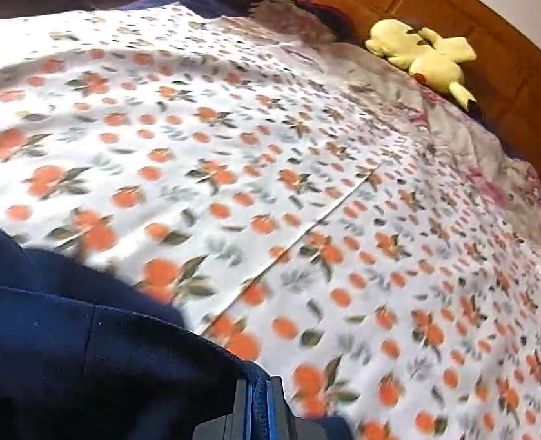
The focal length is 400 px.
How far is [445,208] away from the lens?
689 millimetres

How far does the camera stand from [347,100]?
922 mm

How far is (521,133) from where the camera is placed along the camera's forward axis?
1.451 meters

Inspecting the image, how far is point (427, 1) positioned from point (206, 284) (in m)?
1.697

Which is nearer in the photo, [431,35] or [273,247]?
[273,247]

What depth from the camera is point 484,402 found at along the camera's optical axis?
13.29 inches

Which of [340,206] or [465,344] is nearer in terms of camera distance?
[465,344]

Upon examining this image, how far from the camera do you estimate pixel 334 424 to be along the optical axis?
20.9 centimetres

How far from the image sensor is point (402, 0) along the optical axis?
4.833ft

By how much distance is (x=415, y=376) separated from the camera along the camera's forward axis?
323mm

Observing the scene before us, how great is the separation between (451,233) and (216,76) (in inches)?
18.27

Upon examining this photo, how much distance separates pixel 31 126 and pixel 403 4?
1633mm

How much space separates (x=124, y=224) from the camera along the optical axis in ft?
1.016

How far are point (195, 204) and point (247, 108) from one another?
0.273 metres

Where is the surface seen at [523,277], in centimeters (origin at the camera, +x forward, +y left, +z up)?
(64.6, -48.9, -8.9)

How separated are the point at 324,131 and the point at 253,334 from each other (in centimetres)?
46.0

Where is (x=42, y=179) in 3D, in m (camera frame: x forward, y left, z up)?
(0.303, 0.196, 0.042)

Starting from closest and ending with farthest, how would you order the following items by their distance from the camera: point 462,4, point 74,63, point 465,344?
point 465,344 < point 74,63 < point 462,4

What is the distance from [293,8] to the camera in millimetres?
1387

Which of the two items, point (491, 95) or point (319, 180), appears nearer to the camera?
point (319, 180)

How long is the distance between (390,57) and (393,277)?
4.052 ft

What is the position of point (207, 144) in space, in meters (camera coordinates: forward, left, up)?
(0.461, 0.074, 0.091)

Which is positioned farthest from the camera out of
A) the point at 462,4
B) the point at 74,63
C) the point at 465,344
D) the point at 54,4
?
the point at 462,4
